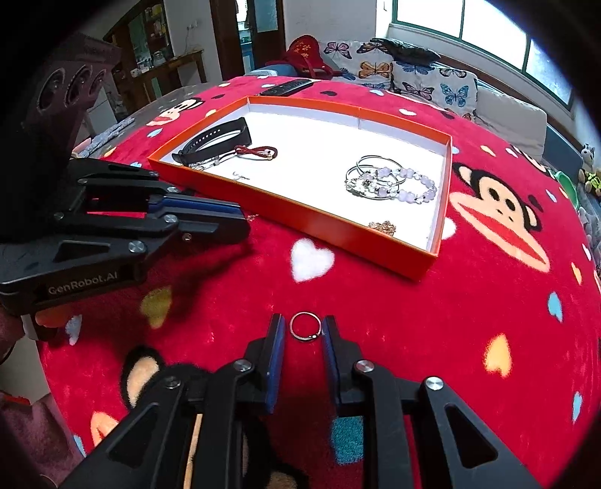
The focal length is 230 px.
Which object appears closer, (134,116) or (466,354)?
(466,354)

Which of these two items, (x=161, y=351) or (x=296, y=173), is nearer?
(x=161, y=351)

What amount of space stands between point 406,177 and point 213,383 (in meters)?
0.214

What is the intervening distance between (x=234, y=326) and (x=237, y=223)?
0.196ft

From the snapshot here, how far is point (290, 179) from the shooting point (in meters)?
0.194

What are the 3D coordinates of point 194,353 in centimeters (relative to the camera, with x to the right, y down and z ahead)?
(-6.3, 5.5, 11.8)

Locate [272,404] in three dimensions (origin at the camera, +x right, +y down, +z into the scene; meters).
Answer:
(-0.010, 0.050, 0.069)

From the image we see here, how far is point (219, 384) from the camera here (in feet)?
0.214

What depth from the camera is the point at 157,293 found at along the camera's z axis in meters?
0.140

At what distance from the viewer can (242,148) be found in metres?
0.220

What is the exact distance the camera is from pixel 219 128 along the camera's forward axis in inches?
9.87

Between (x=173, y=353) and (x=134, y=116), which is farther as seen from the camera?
(x=134, y=116)

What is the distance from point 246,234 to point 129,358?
0.118 metres

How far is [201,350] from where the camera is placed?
11.9 centimetres

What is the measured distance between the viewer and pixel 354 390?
7.0cm

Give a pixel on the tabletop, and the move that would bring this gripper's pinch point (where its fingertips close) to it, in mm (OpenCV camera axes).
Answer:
(413,339), offset (64, 9, -13)

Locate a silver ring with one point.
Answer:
(305, 327)

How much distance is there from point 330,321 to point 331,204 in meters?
0.097

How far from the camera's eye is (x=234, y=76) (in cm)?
191.0
